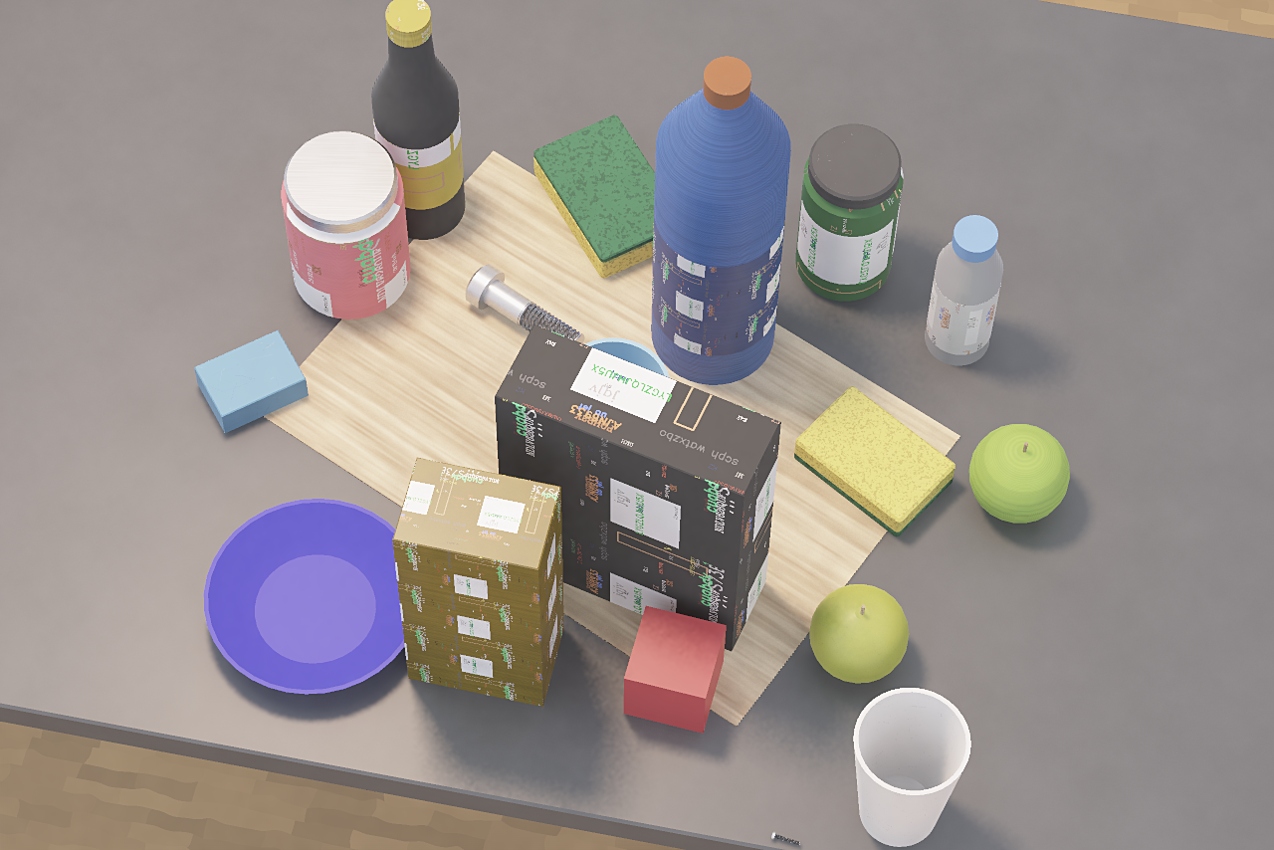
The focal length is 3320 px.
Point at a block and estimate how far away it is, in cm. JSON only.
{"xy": [251, 381], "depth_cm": 230.6}
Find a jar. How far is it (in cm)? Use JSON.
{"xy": [345, 225], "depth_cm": 225.4}
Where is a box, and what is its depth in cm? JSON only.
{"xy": [643, 479], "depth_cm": 208.0}
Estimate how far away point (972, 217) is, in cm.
224.7
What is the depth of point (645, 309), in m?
2.37
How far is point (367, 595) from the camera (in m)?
2.25
